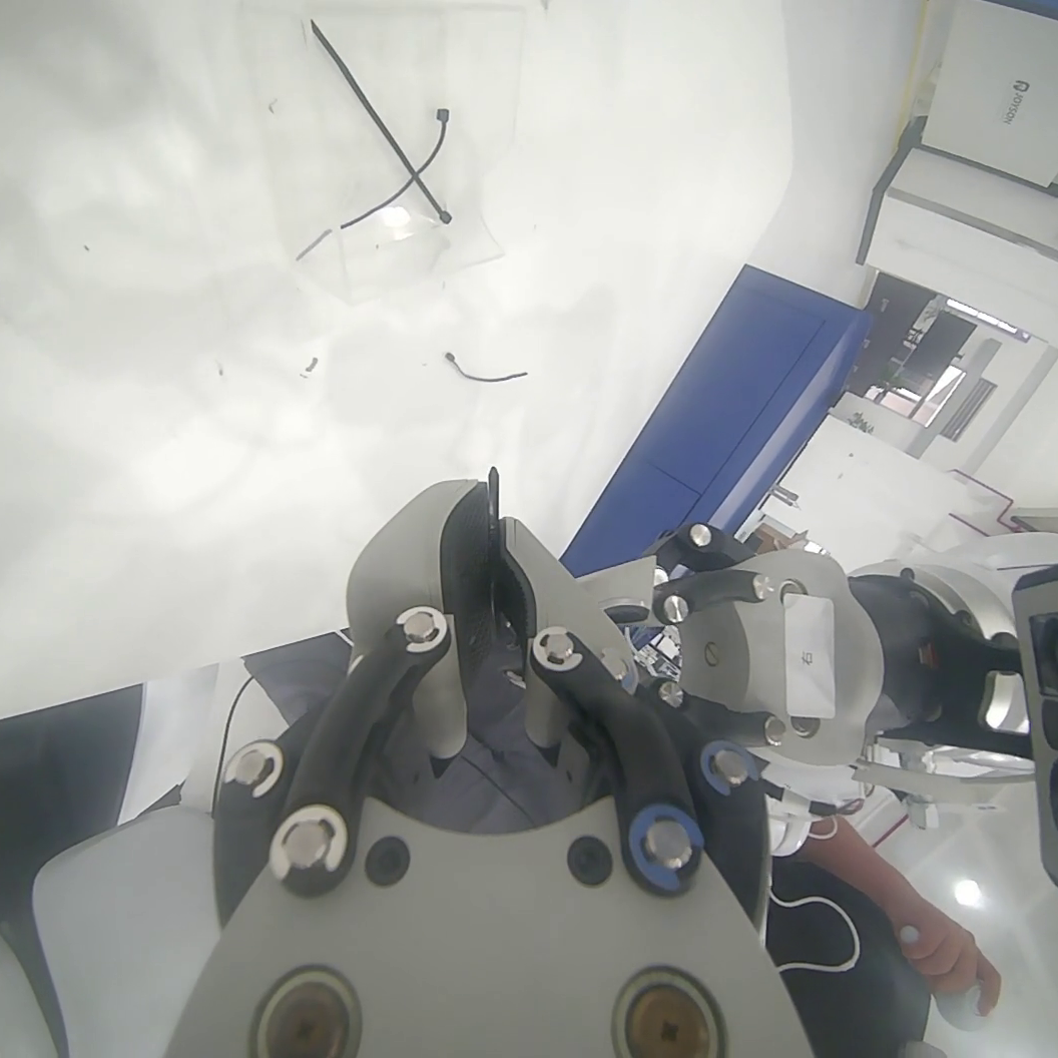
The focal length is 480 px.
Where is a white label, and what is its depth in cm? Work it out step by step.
Pixel: (810, 618)
Opposite edges: (807, 595), (810, 717)
Apparent size = √((810 − 807)² + (717 − 595)²) = 122 px
Actual size ≈ 4.0 cm
Depth = focal length × actual size ÷ apparent size = 480 × 4.0 ÷ 122 = 15.7 cm
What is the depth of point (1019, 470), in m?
5.133
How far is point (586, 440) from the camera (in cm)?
55.3
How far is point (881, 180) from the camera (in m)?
3.185
